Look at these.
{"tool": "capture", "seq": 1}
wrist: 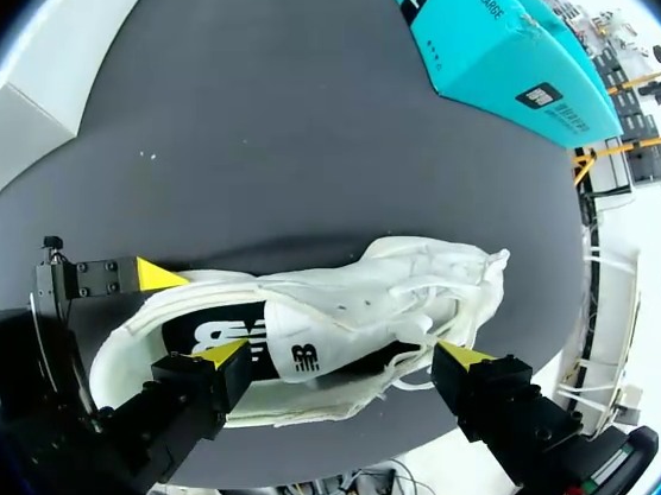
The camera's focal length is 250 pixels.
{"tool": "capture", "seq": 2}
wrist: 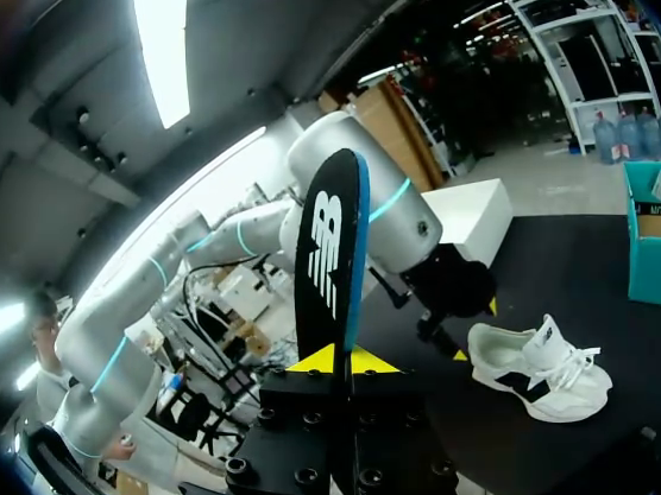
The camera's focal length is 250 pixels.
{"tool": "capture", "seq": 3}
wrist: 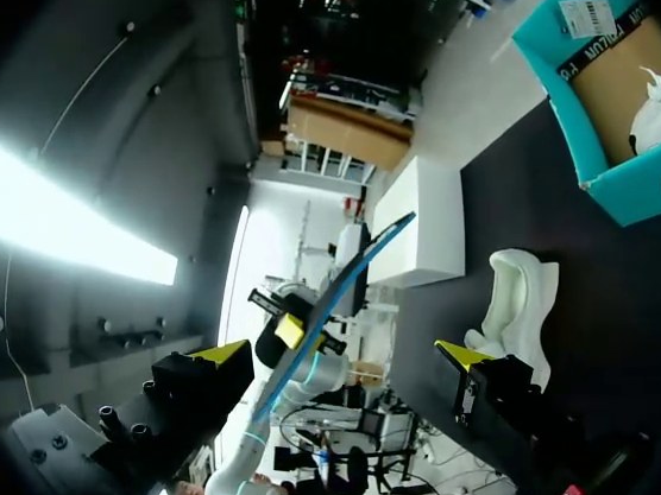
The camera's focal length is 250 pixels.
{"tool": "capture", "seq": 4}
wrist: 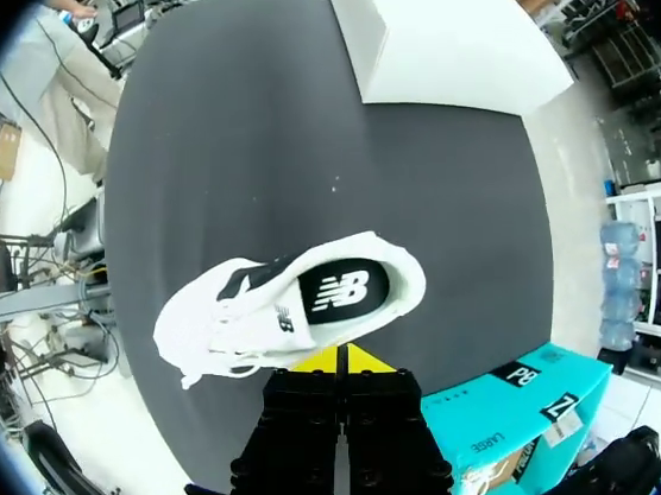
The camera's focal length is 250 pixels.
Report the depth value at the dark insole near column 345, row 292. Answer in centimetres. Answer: 24.1 centimeters
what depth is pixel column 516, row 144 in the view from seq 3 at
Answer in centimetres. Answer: 39.4 centimeters
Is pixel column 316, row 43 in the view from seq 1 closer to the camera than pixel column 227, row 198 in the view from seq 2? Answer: yes
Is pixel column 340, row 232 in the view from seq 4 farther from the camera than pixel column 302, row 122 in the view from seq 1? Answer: yes
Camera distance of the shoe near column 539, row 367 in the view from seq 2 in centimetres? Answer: 25.0 centimeters
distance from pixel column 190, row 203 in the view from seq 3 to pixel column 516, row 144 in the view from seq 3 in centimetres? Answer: 479.1 centimeters
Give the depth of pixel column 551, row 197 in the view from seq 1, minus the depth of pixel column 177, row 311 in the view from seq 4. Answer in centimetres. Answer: 6.4 centimeters
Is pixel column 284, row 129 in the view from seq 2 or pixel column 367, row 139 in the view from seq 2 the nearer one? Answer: pixel column 367, row 139 in the view from seq 2
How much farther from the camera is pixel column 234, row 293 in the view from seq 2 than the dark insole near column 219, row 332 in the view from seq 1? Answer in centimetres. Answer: 342.1 centimeters
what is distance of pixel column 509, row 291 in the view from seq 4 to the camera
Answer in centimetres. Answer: 29.9 centimeters
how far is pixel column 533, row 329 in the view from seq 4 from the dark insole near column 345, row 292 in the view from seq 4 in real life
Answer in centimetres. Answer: 33.8 centimeters
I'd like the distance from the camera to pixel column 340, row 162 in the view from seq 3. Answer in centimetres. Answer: 488.2 centimeters
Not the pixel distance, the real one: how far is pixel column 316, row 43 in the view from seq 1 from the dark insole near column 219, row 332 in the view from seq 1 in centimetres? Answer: 28.4 centimeters
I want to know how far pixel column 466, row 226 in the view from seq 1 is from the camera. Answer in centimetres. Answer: 23.4 centimeters
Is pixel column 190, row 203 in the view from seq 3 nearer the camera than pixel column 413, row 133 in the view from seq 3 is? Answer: no
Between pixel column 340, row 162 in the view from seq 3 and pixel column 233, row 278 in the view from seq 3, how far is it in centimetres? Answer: 315.9 centimeters
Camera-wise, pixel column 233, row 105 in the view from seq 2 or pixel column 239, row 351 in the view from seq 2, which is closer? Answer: pixel column 239, row 351 in the view from seq 2
